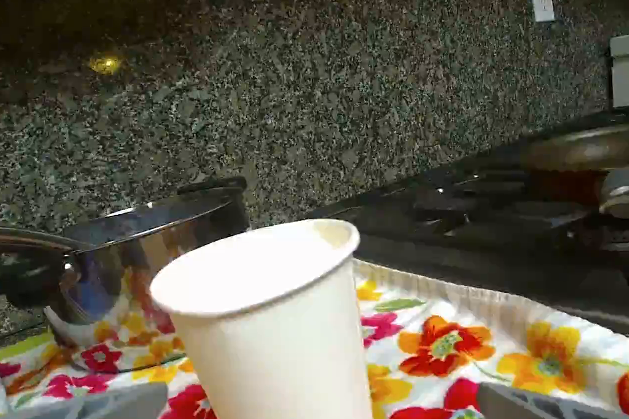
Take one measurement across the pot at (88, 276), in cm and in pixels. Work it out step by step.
Actual size: about 11.5 cm
Edges: (74, 224), (97, 370)
Size in the image = sqrt((97 - 74)^2 + (370 - 224)^2) = 148 px
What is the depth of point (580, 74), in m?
1.06
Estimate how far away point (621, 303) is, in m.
0.28
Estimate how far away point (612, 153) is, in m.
0.50
